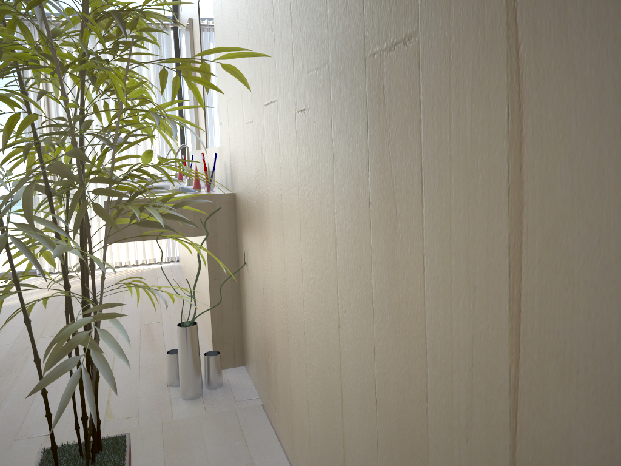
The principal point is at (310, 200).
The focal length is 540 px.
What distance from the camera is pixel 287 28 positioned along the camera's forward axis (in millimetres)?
1350

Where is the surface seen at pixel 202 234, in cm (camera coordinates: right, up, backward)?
(-46, -14, -229)

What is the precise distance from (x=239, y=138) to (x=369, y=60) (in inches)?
50.5

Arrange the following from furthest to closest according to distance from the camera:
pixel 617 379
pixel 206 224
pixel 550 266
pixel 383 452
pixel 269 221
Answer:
pixel 206 224 → pixel 269 221 → pixel 383 452 → pixel 550 266 → pixel 617 379

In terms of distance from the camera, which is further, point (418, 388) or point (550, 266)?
point (418, 388)

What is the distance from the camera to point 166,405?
6.72 feet

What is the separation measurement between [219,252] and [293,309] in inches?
35.8

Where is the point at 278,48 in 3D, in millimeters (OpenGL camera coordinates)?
(-88, 410, -1451)

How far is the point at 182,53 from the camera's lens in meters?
4.46

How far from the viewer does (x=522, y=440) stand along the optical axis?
57 cm

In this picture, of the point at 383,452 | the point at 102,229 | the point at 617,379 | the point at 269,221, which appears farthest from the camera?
the point at 102,229

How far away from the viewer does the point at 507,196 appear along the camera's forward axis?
1.86 feet

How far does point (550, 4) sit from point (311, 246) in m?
0.86

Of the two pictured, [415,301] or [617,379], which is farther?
[415,301]

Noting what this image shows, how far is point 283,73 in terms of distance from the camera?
141 centimetres

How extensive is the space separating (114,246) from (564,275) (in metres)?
4.51

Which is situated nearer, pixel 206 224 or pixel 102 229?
pixel 206 224

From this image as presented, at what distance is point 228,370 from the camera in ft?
7.71

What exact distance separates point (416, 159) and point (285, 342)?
990 mm

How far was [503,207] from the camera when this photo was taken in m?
0.58

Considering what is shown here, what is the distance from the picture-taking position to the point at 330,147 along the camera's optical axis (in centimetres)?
109

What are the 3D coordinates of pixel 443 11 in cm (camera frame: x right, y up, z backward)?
(16, 23, -66)

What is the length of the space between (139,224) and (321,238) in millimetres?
393
